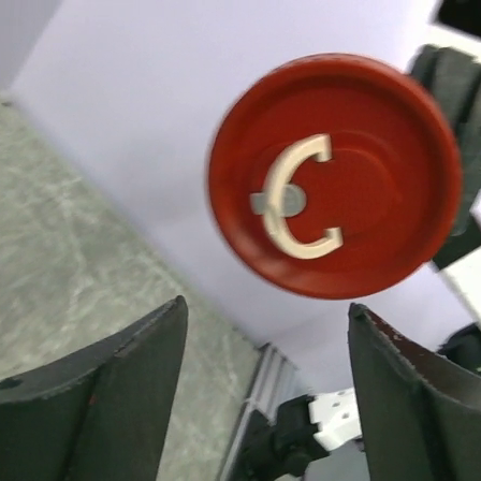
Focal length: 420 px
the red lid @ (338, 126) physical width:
110 millimetres.
